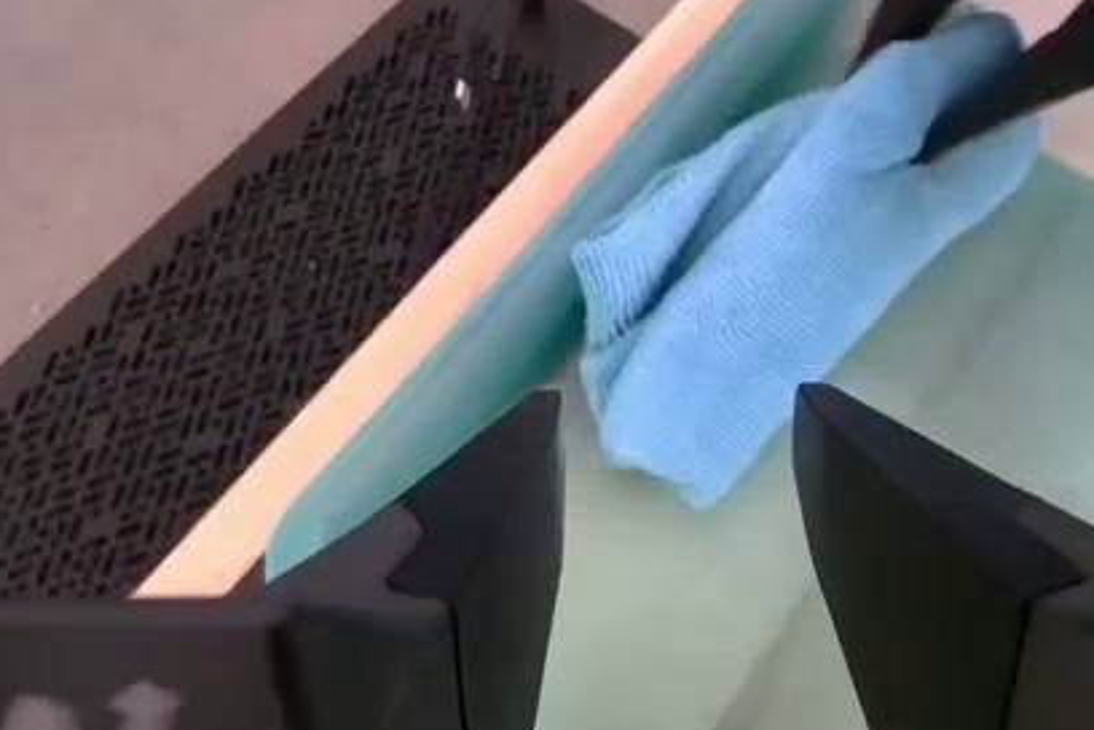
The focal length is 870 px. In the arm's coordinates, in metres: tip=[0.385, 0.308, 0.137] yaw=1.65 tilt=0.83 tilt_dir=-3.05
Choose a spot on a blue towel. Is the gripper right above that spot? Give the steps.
Blue towel: at (762, 250)
Going straight down, the gripper lands at: (640, 586)
Gap right in the picture ≈ 0.031 m
Gap up in the picture ≈ 0.072 m
Picture right, in the arm's axes = (cos(yaw), sin(yaw)) = (cos(1.65), sin(1.65)) = (-0.079, 0.997)
Picture up, in the arm's axes = (-sin(yaw), cos(yaw)) = (-0.997, -0.079)
Move = gap right * picture right + gap up * picture up = 0.031 * (-0.079, 0.997) + 0.072 * (-0.997, -0.079) = (-0.074, 0.025) m
Goal = tip + move = (0.385, 0.308) + (-0.074, 0.025) = (0.311, 0.333) m
Distance to move = sqrt((-0.074)^2 + 0.025^2) = 0.078 m
Lined up (within 0.02 m)? 0.078 >= 0.02, so no
